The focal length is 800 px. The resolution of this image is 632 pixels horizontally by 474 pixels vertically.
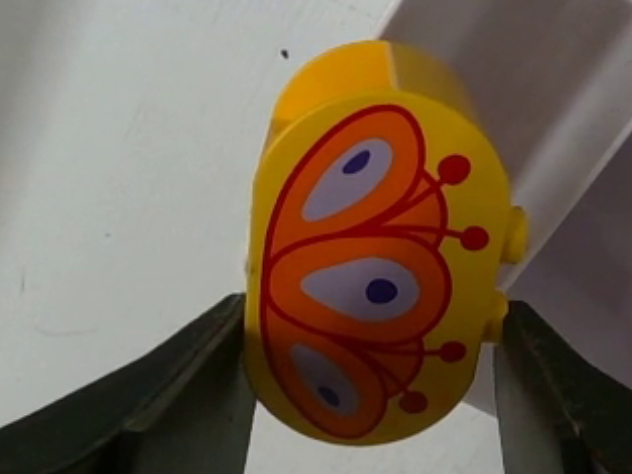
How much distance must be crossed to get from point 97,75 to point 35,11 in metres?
0.042

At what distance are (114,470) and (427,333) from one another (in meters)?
0.062

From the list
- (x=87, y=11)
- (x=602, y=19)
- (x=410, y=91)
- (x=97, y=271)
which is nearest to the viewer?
(x=410, y=91)

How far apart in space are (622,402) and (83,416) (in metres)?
0.062

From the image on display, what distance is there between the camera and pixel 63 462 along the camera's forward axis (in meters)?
0.075

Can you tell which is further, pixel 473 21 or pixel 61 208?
pixel 61 208

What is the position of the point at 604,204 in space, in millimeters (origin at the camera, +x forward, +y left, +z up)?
(262, -99, 11)

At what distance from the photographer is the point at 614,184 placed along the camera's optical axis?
25.9cm

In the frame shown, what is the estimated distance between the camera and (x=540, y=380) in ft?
0.323

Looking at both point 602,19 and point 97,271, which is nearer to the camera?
point 602,19

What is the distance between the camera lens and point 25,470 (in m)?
0.073

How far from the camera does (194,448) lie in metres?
0.106

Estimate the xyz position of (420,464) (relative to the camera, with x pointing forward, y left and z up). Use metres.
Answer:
(0.323, -0.043, -0.094)

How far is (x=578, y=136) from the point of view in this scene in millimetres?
163

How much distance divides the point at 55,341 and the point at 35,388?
3.2 centimetres

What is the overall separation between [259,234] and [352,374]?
2.8 cm

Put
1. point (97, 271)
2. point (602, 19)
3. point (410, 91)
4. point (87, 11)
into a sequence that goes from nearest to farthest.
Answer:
point (410, 91)
point (602, 19)
point (87, 11)
point (97, 271)

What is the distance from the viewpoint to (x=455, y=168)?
11.6 centimetres

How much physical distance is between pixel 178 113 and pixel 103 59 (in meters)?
0.043

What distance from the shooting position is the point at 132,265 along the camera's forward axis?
37.1 centimetres

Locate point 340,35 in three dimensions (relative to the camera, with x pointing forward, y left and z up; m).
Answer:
(0.297, -0.010, 0.076)

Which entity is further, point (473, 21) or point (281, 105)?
point (473, 21)

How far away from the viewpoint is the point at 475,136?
0.374 ft
